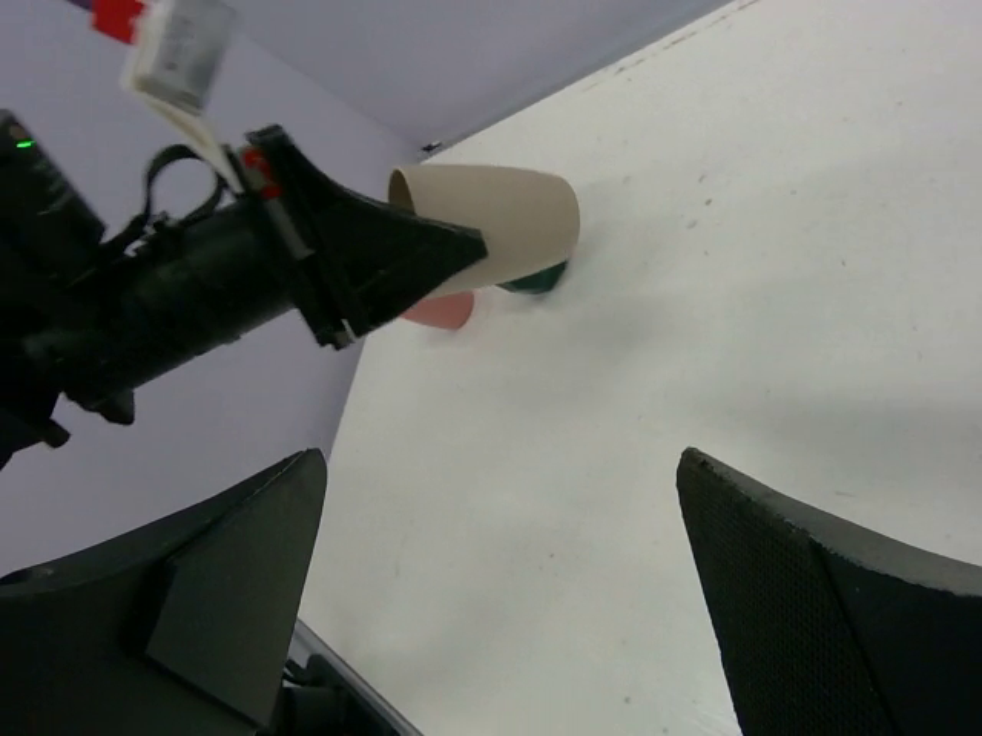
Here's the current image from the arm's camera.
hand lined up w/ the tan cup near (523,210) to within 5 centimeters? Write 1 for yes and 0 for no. 0
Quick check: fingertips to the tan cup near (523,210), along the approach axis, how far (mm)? roughly 208 millimeters
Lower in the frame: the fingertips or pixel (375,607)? pixel (375,607)
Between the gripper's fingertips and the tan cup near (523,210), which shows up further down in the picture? the gripper's fingertips
